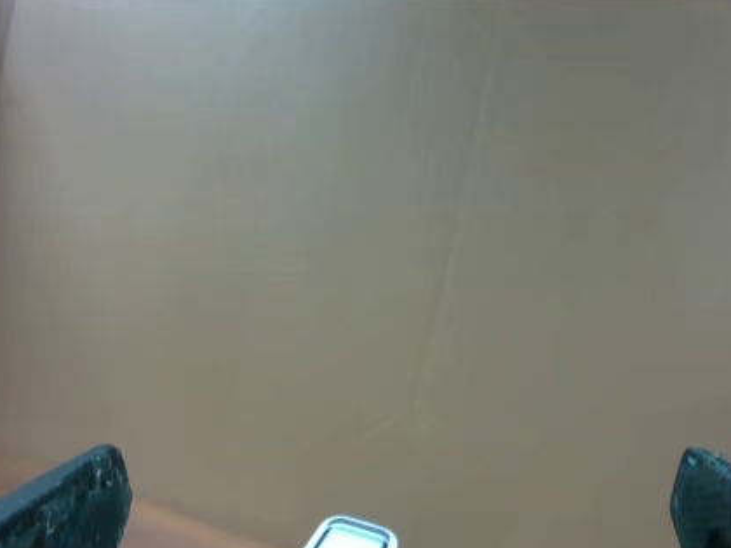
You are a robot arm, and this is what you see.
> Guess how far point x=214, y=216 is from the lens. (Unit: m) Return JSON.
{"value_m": 0.818}
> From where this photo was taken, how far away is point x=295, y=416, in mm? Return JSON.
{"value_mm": 749}
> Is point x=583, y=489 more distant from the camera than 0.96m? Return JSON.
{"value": false}
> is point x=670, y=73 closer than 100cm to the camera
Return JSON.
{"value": true}
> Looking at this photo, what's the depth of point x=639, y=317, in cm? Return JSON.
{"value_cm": 60.8}
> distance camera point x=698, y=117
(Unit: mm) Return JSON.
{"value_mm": 607}
